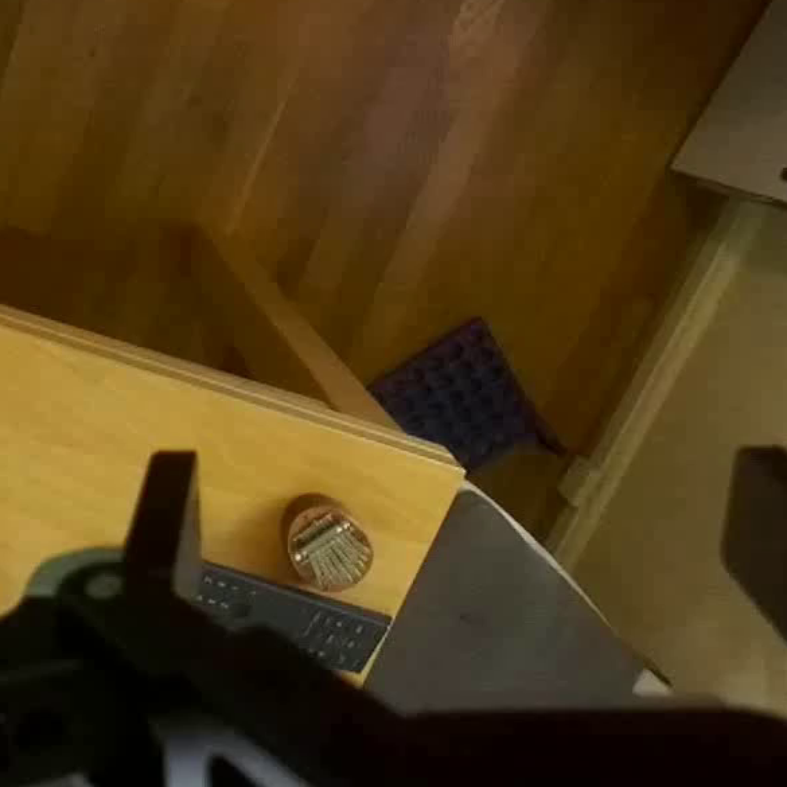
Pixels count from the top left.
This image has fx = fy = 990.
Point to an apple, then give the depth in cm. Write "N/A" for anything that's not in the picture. N/A
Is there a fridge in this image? No.
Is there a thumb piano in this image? Yes.
